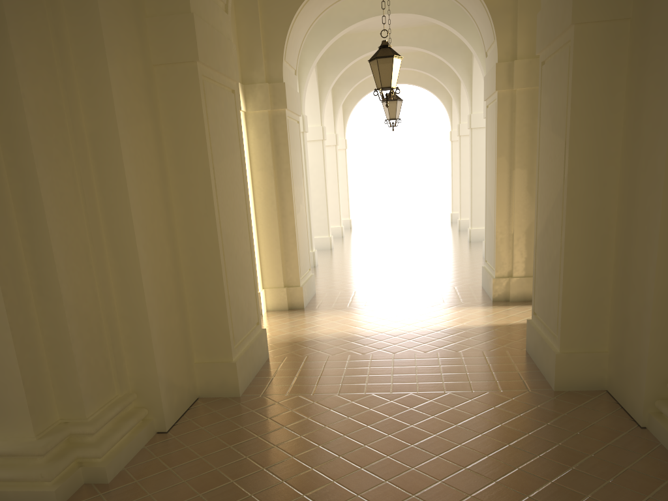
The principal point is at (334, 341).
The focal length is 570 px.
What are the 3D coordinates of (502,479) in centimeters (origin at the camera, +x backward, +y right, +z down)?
(-450, 133, 109)

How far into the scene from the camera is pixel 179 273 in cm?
623

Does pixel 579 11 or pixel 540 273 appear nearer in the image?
pixel 579 11

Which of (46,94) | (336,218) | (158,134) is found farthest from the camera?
(336,218)

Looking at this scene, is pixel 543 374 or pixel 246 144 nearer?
pixel 543 374

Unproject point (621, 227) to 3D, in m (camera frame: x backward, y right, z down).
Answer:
(-5.54, 2.79, -1.11)

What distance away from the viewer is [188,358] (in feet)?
21.1

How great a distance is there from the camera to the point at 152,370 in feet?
18.4

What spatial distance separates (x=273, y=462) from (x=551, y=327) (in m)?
3.50

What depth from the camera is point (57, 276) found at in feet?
15.2

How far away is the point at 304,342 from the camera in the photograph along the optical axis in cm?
868

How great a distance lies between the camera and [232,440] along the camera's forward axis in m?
5.53

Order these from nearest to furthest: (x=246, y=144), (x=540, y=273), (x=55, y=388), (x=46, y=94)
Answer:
1. (x=46, y=94)
2. (x=55, y=388)
3. (x=540, y=273)
4. (x=246, y=144)

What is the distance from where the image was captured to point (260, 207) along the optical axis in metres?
10.4

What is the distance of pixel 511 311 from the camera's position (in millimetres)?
9648

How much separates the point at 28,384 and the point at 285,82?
7.48m

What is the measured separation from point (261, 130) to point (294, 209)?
1.46m

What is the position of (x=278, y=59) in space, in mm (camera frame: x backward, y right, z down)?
(-9772, -943, -4823)

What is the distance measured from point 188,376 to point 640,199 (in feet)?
15.9

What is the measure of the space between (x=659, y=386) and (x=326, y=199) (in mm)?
15393

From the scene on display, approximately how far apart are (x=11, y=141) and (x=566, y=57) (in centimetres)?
499

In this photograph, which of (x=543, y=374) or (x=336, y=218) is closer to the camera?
(x=543, y=374)

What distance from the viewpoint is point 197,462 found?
16.8ft
